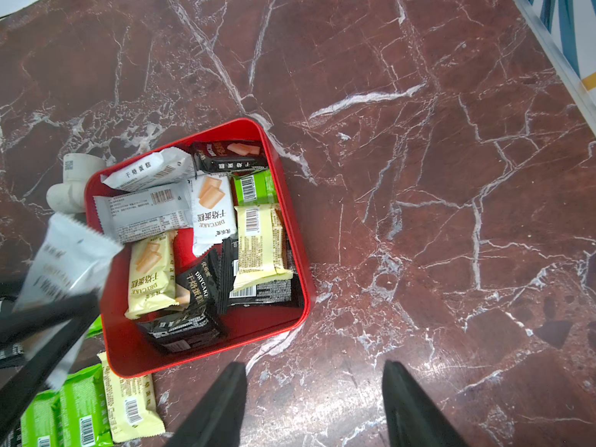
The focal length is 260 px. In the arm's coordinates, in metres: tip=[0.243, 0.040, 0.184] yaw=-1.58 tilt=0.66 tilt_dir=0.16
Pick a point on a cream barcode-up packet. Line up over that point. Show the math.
Cream barcode-up packet: pixel (136, 421)
Going straight down, the gripper lands at: (336, 314)
Gap right in the picture ≈ -0.205 m
Gap up in the picture ≈ -0.102 m
Picture right, in the arm's axes = (cos(yaw), sin(yaw)) = (cos(-1.58), sin(-1.58)) = (-0.009, -1.000)
Picture up, in the arm's axes = (-sin(yaw), cos(yaw)) = (1.000, -0.009)
Move = gap right × picture right + gap up × picture up = -0.205 × (-0.009, -1.000) + (-0.102) × (1.000, -0.009) = (-0.100, 0.206) m
Goal = tip + move = (0.243, 0.040) + (-0.100, 0.206) = (0.143, 0.246) m
Distance to move = √((-0.100)² + 0.206²) = 0.229 m
Already lined up (within 0.02 m)? 0.229 ≥ 0.02, so no
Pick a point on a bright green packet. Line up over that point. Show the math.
Bright green packet: pixel (85, 420)
Going straight down, the gripper lands at: (336, 314)
Gap right in the picture ≈ -0.262 m
Gap up in the picture ≈ -0.103 m
Picture right, in the arm's axes = (cos(yaw), sin(yaw)) = (cos(-1.58), sin(-1.58)) = (-0.009, -1.000)
Picture up, in the arm's axes = (-sin(yaw), cos(yaw)) = (1.000, -0.009)
Move = gap right × picture right + gap up × picture up = -0.262 × (-0.009, -1.000) + (-0.103) × (1.000, -0.009) = (-0.101, 0.263) m
Goal = tip + move = (0.243, 0.040) + (-0.101, 0.263) = (0.142, 0.303) m
Distance to move = √((-0.101)² + 0.263²) = 0.282 m
Already lined up (within 0.02 m)? 0.282 ≥ 0.02, so no
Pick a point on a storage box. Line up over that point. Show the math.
Storage box: pixel (254, 324)
Going straight down, the gripper lands at: (336, 314)
Gap right in the picture ≈ -0.084 m
Gap up in the picture ≈ -0.010 m
Picture right, in the arm's axes = (cos(yaw), sin(yaw)) = (cos(-1.58), sin(-1.58)) = (-0.009, -1.000)
Picture up, in the arm's axes = (-sin(yaw), cos(yaw)) = (1.000, -0.009)
Move = gap right × picture right + gap up × picture up = -0.084 × (-0.009, -1.000) + (-0.010) × (1.000, -0.009) = (-0.009, 0.084) m
Goal = tip + move = (0.243, 0.040) + (-0.009, 0.084) = (0.234, 0.124) m
Distance to move = √((-0.009)² + 0.084²) = 0.084 m
Already lined up (within 0.02 m)? 0.084 ≥ 0.02, so no
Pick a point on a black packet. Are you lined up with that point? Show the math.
Black packet: pixel (215, 159)
Going straight down, the gripper lands at: (336, 314)
Gap right in the picture ≈ -0.102 m
Gap up in the picture ≈ 0.131 m
Picture right, in the arm's axes = (cos(yaw), sin(yaw)) = (cos(-1.58), sin(-1.58)) = (-0.009, -1.000)
Picture up, in the arm's axes = (-sin(yaw), cos(yaw)) = (1.000, -0.009)
Move = gap right × picture right + gap up × picture up = -0.102 × (-0.009, -1.000) + 0.131 × (1.000, -0.009) = (0.132, 0.101) m
Goal = tip + move = (0.243, 0.040) + (0.132, 0.101) = (0.375, 0.141) m
Distance to move = √(0.132² + 0.101²) = 0.166 m
Lined up (within 0.02 m)? 0.166 ≥ 0.02, so no
